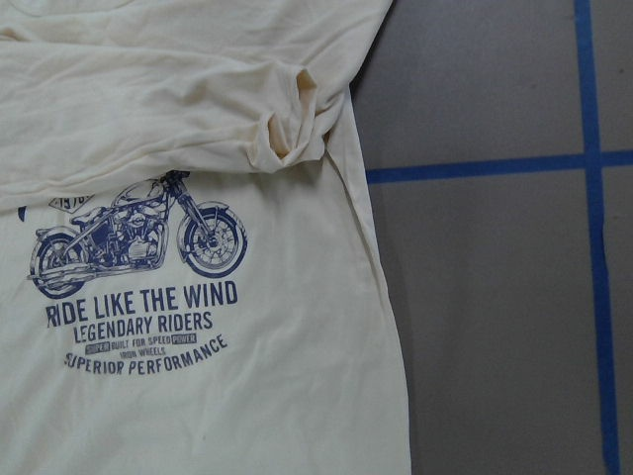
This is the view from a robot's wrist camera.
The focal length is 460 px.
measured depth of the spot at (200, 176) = 0.318 metres
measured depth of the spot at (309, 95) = 0.299 metres
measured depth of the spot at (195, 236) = 0.319 metres
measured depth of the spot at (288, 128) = 0.305 metres
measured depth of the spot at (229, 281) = 0.314 metres
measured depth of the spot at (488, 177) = 0.285 metres
